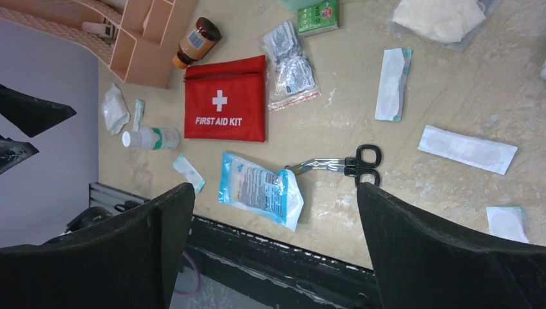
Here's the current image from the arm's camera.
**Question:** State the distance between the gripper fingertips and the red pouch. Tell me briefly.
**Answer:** Distance from the fingertips to the red pouch: 36.6 cm.

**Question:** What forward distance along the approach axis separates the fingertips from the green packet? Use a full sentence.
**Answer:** In the gripper's forward direction, the gap from the tips to the green packet measures 30.4 cm.

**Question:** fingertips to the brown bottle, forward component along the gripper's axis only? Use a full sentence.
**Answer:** In the gripper's forward direction, the gap from the tips to the brown bottle measures 37.1 cm.

